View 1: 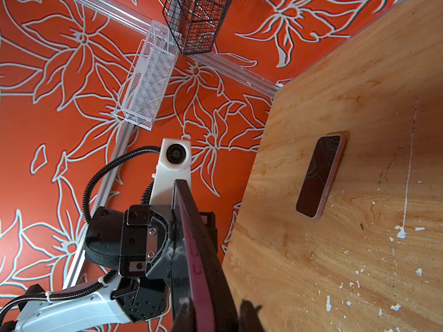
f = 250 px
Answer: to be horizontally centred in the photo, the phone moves left.
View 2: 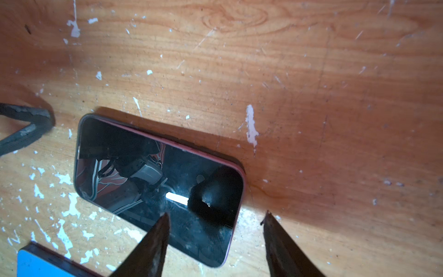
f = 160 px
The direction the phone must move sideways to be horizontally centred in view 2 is right.
